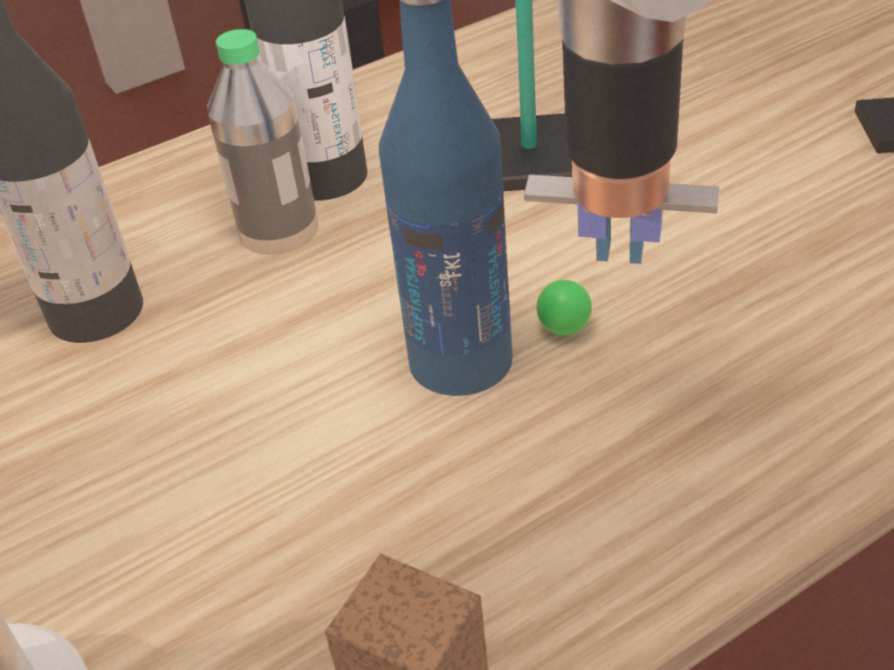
<question>Is it the case that the ball at (564, 307) lies farther from the camera than the spot at pixel (434, 188)?</question>
<answer>Yes</answer>
<question>Which is at less depth: the spot at pixel (508, 116) or the bottle at (260, 150)?</question>
<answer>The bottle at (260, 150)</answer>
<question>What is the distance between the ball at (564, 307) and the bottle at (260, 150), measured point to point?</question>
<answer>Around 0.265 m</answer>
